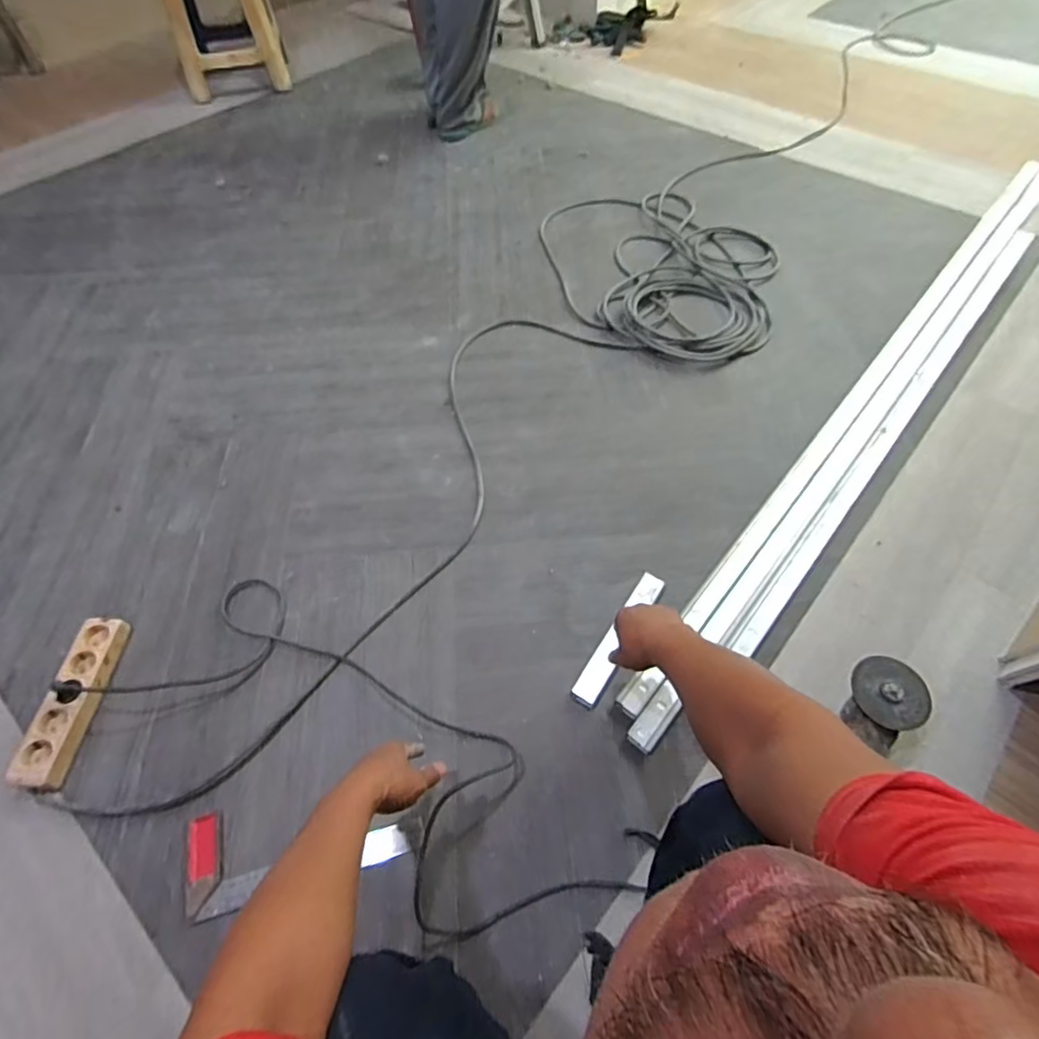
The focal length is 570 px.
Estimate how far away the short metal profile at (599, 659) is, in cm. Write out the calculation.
Edges: (654, 576), (579, 703)
Actual size: about 23.7 cm
Size in the image = sqrt((654 - 579)^2 + (703 - 576)^2) = 147 px
Distance from the camera = focal length * actual size / size in the image = 570 * 23.7 / 147 = 91.9 cm
